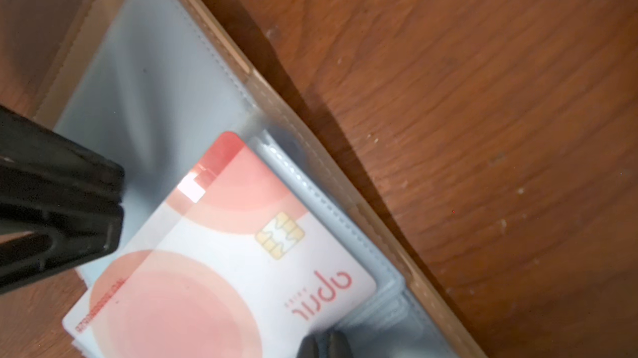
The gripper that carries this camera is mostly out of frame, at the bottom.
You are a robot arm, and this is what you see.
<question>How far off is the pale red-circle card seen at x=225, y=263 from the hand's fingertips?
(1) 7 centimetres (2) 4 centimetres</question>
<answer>2</answer>
